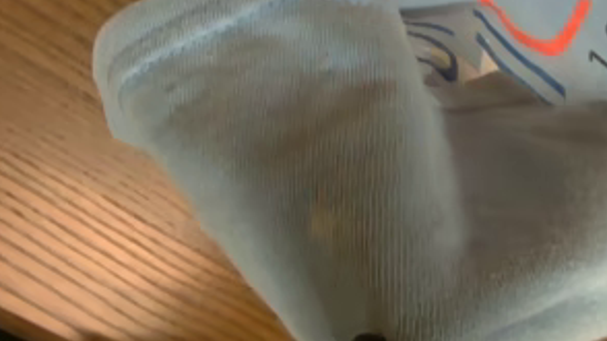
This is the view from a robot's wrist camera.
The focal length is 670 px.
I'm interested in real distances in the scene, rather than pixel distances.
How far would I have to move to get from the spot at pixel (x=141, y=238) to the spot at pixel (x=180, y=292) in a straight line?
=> About 3.4 centimetres apart.
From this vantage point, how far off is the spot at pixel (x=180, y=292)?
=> Its depth is about 34.4 centimetres.
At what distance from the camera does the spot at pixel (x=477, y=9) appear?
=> 29.1 centimetres.
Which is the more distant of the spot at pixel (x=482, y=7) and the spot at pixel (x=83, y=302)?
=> It's the spot at pixel (x=83, y=302).
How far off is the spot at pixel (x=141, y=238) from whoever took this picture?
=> I'd say 33.3 centimetres.
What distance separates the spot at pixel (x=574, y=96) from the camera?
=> It's 30.6 centimetres away.
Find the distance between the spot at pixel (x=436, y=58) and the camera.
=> Maybe 29.7 centimetres.
